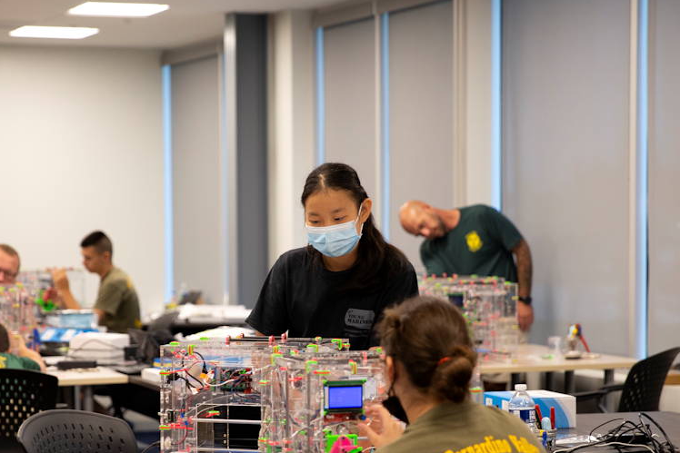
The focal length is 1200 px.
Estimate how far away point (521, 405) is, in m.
3.186
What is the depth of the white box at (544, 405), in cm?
352.7
